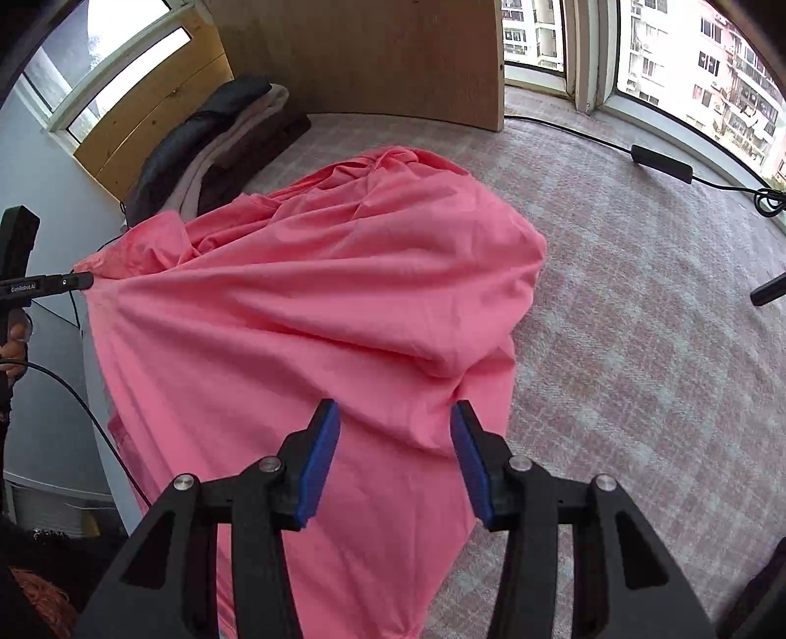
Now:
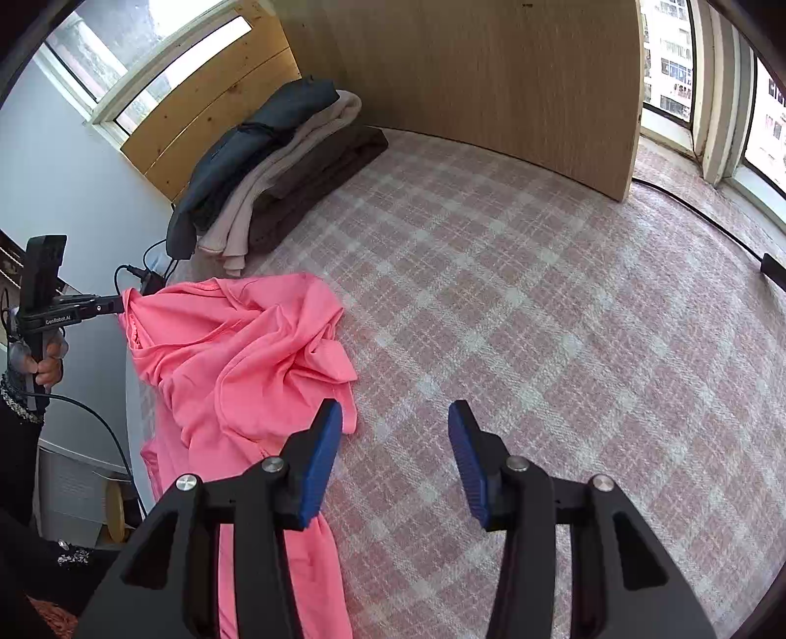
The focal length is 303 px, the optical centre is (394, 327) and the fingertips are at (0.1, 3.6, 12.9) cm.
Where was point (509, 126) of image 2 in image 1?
[406, 93]
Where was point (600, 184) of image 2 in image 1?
[478, 121]
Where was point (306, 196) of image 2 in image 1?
[246, 168]
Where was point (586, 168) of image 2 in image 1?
[466, 112]
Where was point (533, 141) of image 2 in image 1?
[425, 101]
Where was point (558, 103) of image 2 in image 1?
[440, 69]
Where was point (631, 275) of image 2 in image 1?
[505, 172]
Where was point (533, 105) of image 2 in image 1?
[422, 74]
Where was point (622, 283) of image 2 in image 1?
[498, 177]
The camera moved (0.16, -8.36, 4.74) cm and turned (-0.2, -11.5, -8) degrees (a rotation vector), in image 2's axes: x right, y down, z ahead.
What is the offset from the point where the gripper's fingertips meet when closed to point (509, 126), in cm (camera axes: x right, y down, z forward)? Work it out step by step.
In image 1: (406, 93)
Lens distortion: too large to triangulate
Estimated depth ≈ 21.3 cm
Right of the camera ≈ 10.3 cm
Down from the camera ≈ -18.1 cm
Offset = (right, down, depth) - fingertips = (10.3, -18.1, 21.3) - (0.1, 3.6, 12.9) = (10.2, -21.7, 8.4) cm
Between the fingers? no
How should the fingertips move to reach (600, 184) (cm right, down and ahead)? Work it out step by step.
In image 1: (478, 121)
Lens distortion: too large to triangulate
Estimated depth ≈ 17.9 cm
Right of the camera ≈ 16.4 cm
Down from the camera ≈ -11.4 cm
Offset = (right, down, depth) - fingertips = (16.4, -11.4, 17.9) - (0.1, 3.6, 12.9) = (16.3, -15.0, 5.0) cm
Between the fingers? no
